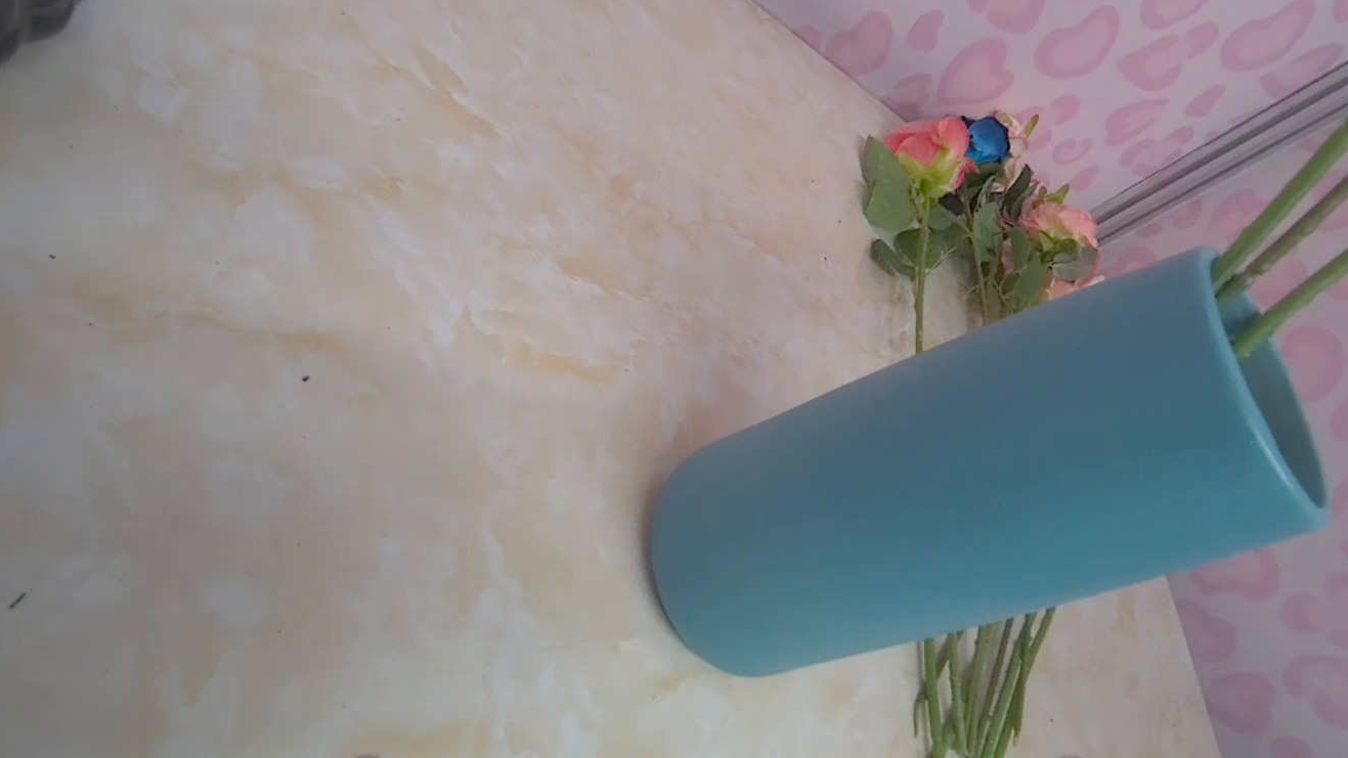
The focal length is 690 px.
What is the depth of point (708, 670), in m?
0.298
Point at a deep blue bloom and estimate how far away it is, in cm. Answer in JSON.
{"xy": [985, 129], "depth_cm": 60.9}
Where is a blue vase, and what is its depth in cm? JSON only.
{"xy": [1067, 456], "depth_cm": 17.7}
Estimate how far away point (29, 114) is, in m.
0.211
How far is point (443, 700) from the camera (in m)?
0.228
